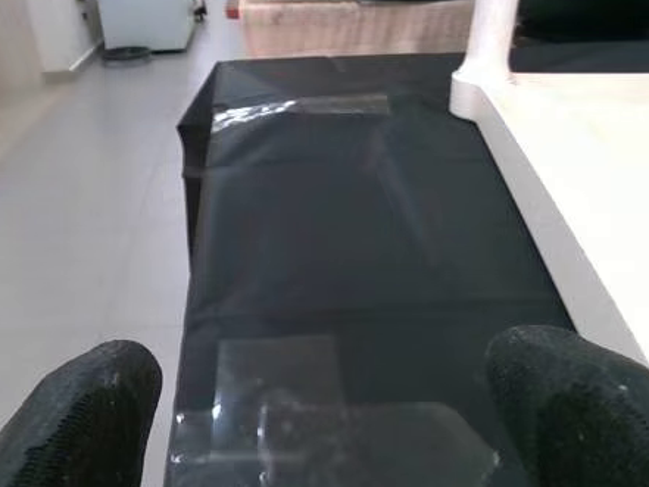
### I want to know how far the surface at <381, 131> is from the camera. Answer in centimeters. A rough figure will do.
52 centimeters

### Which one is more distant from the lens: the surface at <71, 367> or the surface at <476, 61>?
the surface at <476, 61>

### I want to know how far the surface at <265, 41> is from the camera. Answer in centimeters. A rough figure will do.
119 centimeters

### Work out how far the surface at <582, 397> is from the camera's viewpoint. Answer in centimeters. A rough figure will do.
8 centimeters

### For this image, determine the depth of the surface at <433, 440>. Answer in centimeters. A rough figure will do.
23 centimeters

